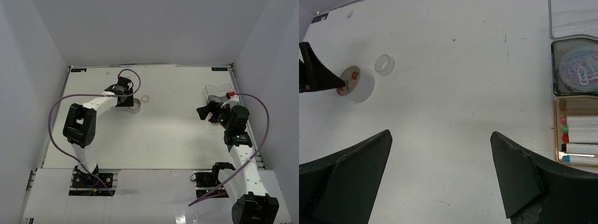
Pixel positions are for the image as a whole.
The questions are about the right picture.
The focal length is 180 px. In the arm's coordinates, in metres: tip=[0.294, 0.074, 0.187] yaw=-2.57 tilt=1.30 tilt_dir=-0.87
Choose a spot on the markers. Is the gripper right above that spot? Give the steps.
Markers: at (579, 140)
Going straight down, the gripper lands at: (489, 161)
Error right in the image ≈ 0.125 m
Error up in the image ≈ 0.019 m
Image right, in the arm's axes = (cos(yaw), sin(yaw)) = (cos(-2.57), sin(-2.57)) = (-0.841, -0.541)
Image up, in the arm's axes = (-sin(yaw), cos(yaw)) = (0.541, -0.841)
Move = error right * image right + error up * image up = 0.125 * (-0.841, -0.541) + 0.019 * (0.541, -0.841) = (-0.095, -0.084) m
New position = tip + move = (0.294, 0.074) + (-0.095, -0.084) = (0.199, -0.010) m
Length of the move = sqrt((-0.095)^2 + (-0.084)^2) = 0.127 m
Lined up (within 0.02 m)? 0.127 >= 0.02, so no
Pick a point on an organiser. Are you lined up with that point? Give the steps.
Organiser: at (555, 133)
Going straight down, the gripper lands at: (489, 161)
Error right in the image ≈ 0.095 m
Error up in the image ≈ 0.021 m
Image right, in the arm's axes = (cos(yaw), sin(yaw)) = (cos(-2.57), sin(-2.57)) = (-0.841, -0.541)
Image up, in the arm's axes = (-sin(yaw), cos(yaw)) = (0.541, -0.841)
Move = error right * image right + error up * image up = 0.095 * (-0.841, -0.541) + 0.021 * (0.541, -0.841) = (-0.069, -0.069) m
New position = tip + move = (0.294, 0.074) + (-0.069, -0.069) = (0.225, 0.005) m
Length of the move = sqrt((-0.069)^2 + (-0.069)^2) = 0.098 m
Lined up (within 0.02 m)? 0.098 >= 0.02, so no
